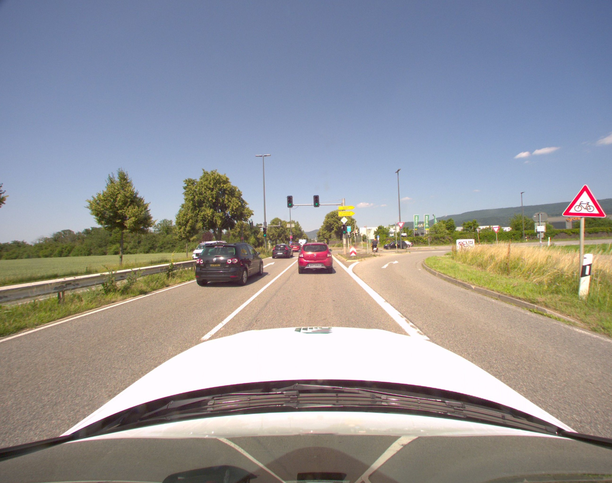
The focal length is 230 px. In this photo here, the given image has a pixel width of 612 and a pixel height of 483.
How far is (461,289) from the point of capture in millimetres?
7129

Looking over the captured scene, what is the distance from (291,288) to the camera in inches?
302

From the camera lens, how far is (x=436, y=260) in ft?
49.0

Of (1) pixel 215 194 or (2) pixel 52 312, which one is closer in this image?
(2) pixel 52 312

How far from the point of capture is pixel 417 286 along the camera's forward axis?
24.8ft

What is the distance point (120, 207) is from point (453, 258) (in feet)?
99.7

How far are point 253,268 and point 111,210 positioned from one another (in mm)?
23140

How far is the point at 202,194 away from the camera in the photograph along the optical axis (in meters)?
43.8

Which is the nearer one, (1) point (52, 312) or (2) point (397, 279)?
(1) point (52, 312)

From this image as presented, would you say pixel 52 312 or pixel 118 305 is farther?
pixel 118 305

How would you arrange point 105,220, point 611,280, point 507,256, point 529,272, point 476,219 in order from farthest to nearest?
point 476,219, point 105,220, point 507,256, point 529,272, point 611,280

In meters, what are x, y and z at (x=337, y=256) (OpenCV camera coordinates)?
(2.87, 1.72, 23.89)

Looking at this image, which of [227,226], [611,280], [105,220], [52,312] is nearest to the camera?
[52,312]

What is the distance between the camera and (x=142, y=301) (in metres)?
6.10

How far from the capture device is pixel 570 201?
538 cm

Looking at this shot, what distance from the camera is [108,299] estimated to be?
6.07 meters

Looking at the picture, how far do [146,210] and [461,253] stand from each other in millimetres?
30057

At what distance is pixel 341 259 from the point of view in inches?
795

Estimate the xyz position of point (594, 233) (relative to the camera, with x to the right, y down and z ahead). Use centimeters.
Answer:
(5595, -126, 4511)

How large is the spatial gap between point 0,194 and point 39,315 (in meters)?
17.4

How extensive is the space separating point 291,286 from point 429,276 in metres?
6.07

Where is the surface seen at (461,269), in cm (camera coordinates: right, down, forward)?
(686, 130, 1039)

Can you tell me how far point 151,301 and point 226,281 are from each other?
81.6 inches
